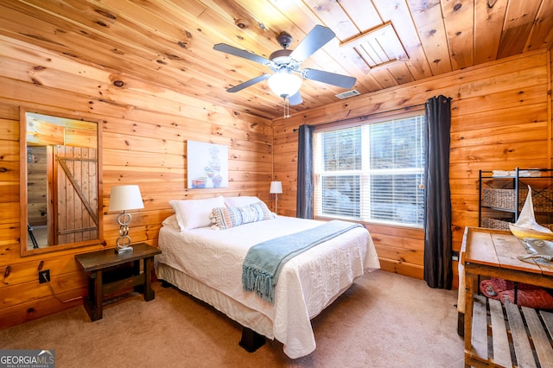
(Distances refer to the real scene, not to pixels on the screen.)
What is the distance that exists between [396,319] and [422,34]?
250 cm

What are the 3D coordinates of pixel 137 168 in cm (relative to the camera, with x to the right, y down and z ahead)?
(-166, -18, 283)

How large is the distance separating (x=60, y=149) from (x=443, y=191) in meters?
4.06

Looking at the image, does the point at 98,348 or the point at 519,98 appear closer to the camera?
the point at 98,348

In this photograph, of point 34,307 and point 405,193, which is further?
point 405,193

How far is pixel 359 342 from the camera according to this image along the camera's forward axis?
1.84 meters

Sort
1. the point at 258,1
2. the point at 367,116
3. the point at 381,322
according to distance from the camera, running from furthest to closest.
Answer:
1. the point at 367,116
2. the point at 381,322
3. the point at 258,1

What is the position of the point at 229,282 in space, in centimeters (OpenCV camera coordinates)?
(-39, 82, 197)

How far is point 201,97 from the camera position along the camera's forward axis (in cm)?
337

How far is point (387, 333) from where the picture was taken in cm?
194

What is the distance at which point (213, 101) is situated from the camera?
3545mm

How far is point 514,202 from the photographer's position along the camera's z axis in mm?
2074

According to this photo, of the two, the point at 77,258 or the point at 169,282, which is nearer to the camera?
the point at 77,258

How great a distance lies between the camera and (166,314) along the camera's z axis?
2229mm

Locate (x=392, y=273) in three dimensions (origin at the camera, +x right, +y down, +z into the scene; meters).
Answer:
(1.55, 1.19, 3.15)

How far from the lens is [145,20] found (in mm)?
1817

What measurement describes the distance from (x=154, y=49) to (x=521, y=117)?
12.0 feet

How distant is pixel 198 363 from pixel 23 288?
1791 millimetres

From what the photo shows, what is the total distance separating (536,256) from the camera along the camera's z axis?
129 cm

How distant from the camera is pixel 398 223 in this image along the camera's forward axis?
125 inches

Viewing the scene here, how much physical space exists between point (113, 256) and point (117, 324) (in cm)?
61

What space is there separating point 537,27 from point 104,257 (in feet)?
14.1

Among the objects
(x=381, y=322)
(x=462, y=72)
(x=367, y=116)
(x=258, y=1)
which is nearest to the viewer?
(x=258, y=1)
